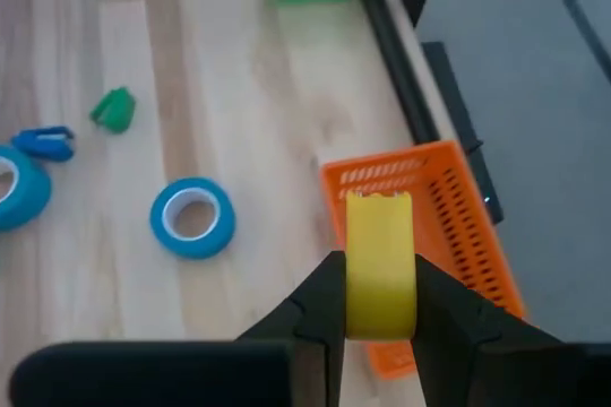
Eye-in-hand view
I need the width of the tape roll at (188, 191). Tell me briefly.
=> The real-world width of the tape roll at (188, 191) is close to 65 mm.
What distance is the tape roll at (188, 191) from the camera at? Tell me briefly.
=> The tape roll at (188, 191) is at a depth of 288 mm.
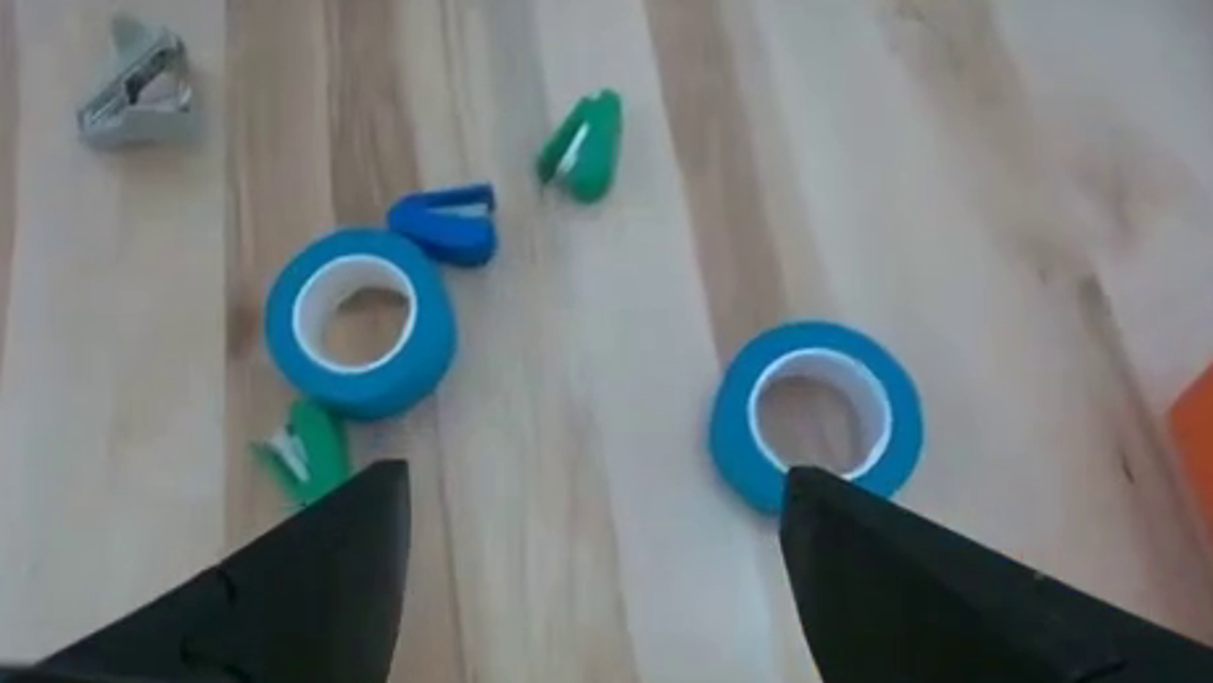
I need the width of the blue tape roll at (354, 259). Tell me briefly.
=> The real-world width of the blue tape roll at (354, 259) is close to 65 mm.
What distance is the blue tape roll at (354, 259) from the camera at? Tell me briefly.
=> The blue tape roll at (354, 259) is at a depth of 293 mm.
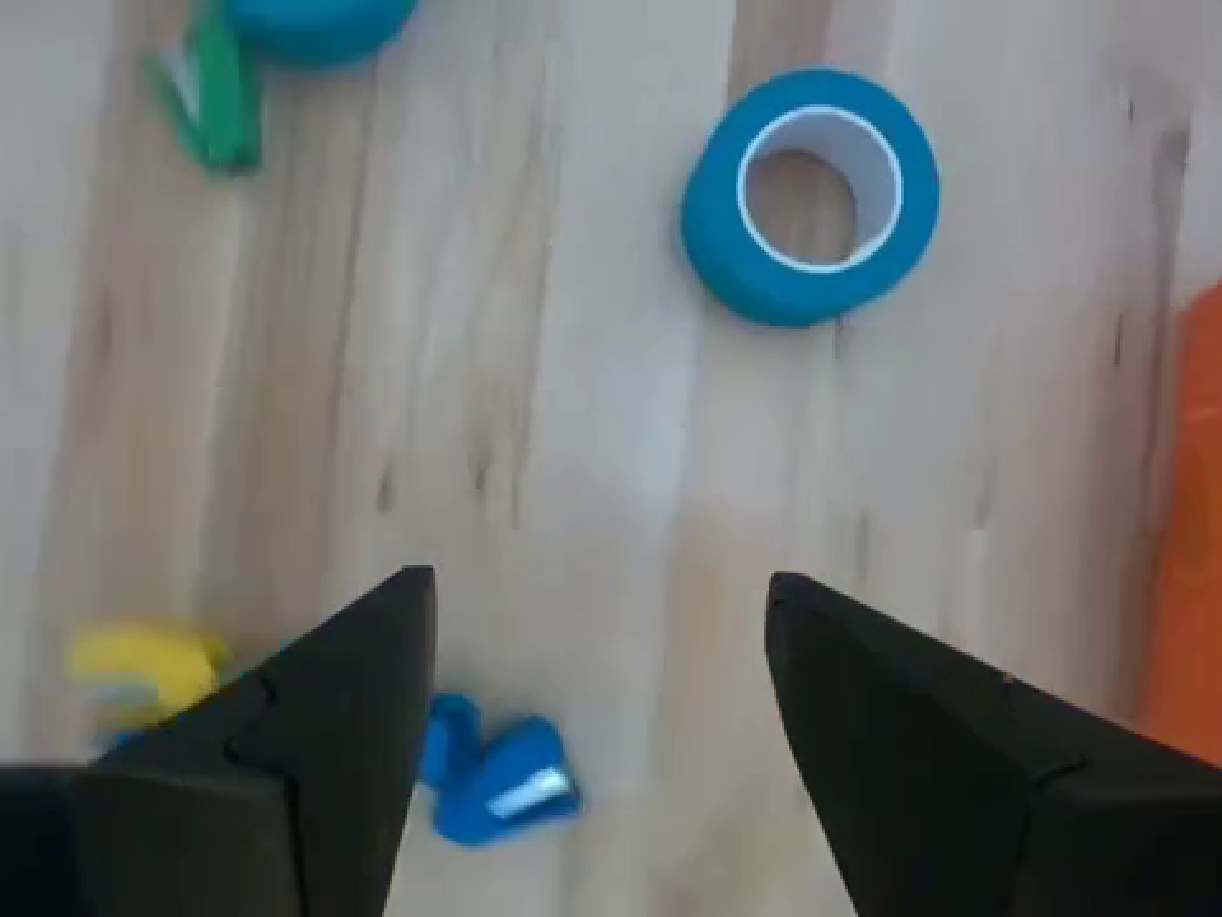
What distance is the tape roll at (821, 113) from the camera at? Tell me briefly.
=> The tape roll at (821, 113) is at a depth of 208 mm.
